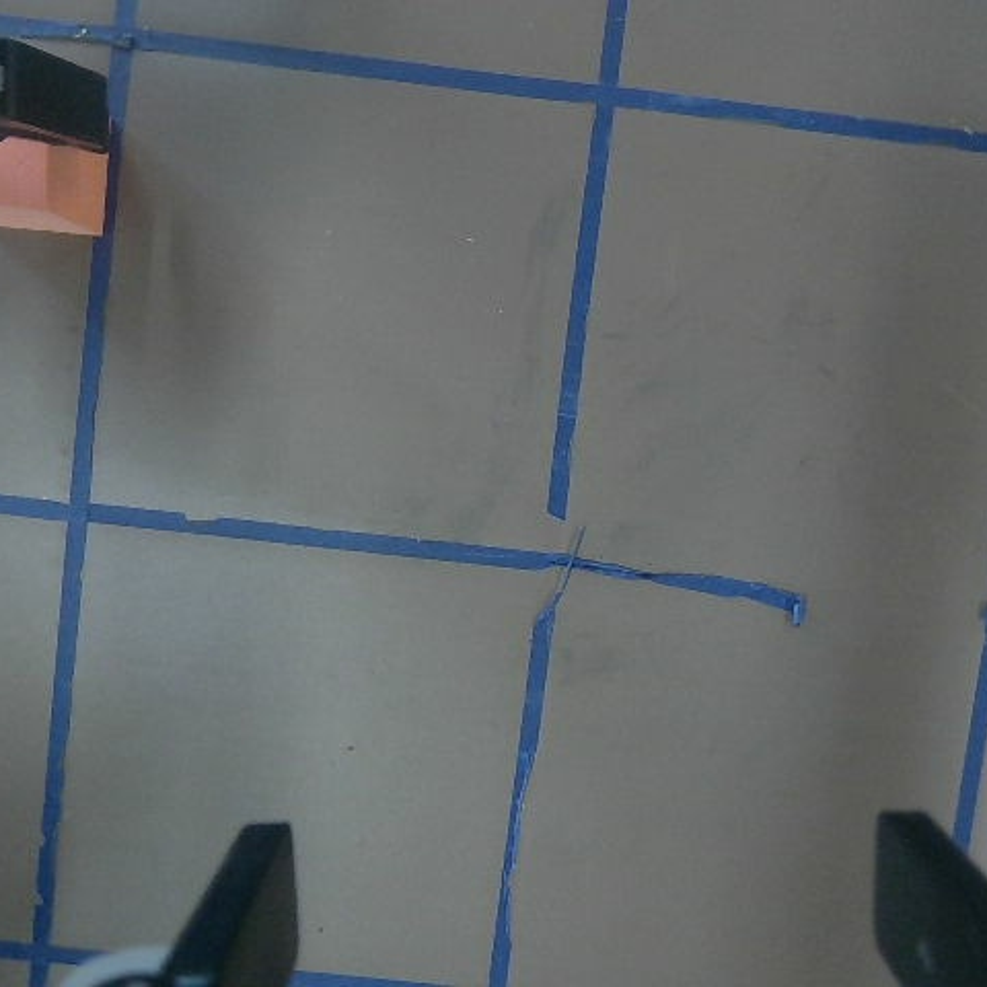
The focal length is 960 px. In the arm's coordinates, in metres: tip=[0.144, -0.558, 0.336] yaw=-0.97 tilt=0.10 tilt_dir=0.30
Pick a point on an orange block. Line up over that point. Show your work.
Orange block: pixel (17, 184)
Going straight down, the gripper lands at: (518, 603)
Gap right in the picture ≈ -0.218 m
Gap up in the picture ≈ 0.198 m
Picture right, in the arm's axes = (cos(yaw), sin(yaw)) = (cos(-0.97), sin(-0.97)) = (0.565, -0.825)
Picture up, in the arm's axes = (-sin(yaw), cos(yaw)) = (0.825, 0.565)
Move = gap right · picture right + gap up · picture up = -0.218 · (0.565, -0.825) + 0.198 · (0.825, 0.565) = (0.040, 0.292) m
Goal = tip + move = (0.144, -0.558) + (0.040, 0.292) = (0.184, -0.266) m
Length of the move = √(0.040² + 0.292²) = 0.295 m
Lined up before moving (within 0.02 m)? 0.295 ≥ 0.02, so no
